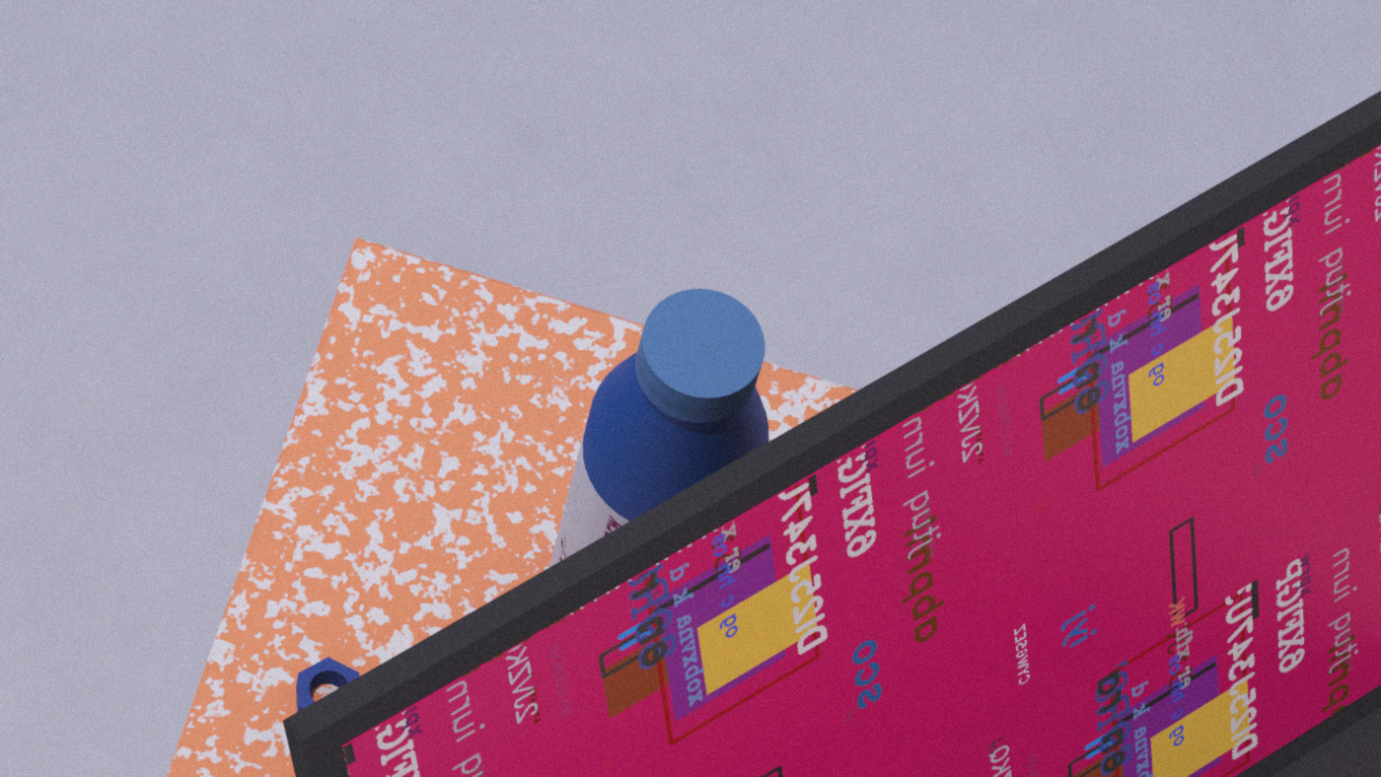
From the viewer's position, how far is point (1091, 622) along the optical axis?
126.1 centimetres

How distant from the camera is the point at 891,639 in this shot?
1.216 m

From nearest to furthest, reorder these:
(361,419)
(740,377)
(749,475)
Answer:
(749,475)
(740,377)
(361,419)

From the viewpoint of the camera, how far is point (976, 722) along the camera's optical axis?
4.113 feet

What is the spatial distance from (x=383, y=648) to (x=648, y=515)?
21.0cm

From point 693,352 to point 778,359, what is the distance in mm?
1255

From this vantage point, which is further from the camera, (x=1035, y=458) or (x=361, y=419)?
(x=361, y=419)

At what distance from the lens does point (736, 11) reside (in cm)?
257.4

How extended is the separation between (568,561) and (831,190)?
140.2 cm

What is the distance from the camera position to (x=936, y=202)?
2.538 m

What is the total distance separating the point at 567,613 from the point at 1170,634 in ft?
0.677

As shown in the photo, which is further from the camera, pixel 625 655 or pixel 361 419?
pixel 361 419

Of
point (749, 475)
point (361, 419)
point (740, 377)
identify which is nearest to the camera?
point (749, 475)

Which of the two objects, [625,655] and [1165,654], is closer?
[625,655]

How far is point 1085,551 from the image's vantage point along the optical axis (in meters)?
1.243

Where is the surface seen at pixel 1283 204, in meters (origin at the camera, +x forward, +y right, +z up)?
(1.217, 0.141, 0.044)

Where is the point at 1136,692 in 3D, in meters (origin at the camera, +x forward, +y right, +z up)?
(1.288, 0.113, -0.077)

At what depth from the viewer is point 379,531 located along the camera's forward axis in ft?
4.454

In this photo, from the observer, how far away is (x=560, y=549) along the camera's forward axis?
1322mm

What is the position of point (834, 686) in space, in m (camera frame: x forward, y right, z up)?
(1.212, 0.034, -0.071)

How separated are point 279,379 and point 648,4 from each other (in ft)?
0.943

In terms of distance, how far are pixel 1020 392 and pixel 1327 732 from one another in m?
0.202

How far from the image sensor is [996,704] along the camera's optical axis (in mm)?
1255
